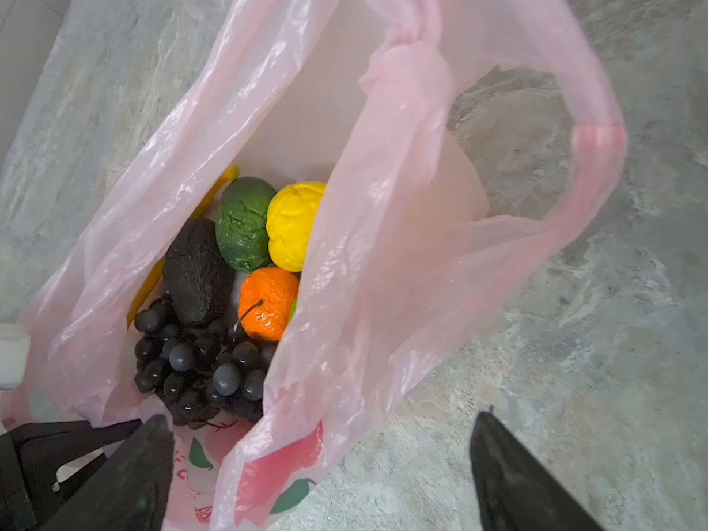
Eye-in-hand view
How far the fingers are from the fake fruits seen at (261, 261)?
Close to 21.7 centimeters.
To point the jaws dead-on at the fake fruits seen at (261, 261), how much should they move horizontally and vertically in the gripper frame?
It's 4.0 centimeters to the left and 8.3 centimeters down in the gripper's frame.
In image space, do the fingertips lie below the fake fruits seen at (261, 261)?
Yes.
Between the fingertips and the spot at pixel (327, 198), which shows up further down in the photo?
The fingertips are further down in the photo.
